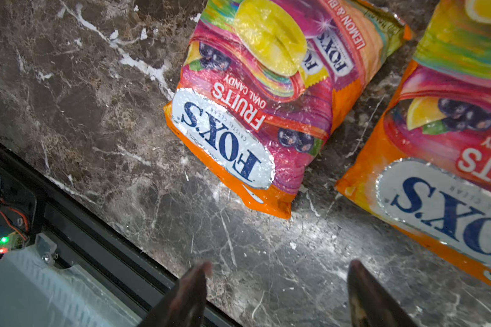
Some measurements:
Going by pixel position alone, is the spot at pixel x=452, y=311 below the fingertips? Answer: yes
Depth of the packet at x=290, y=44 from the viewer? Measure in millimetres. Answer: 123
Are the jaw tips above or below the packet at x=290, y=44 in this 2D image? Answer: below
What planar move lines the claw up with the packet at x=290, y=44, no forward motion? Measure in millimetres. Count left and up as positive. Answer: -10, 84
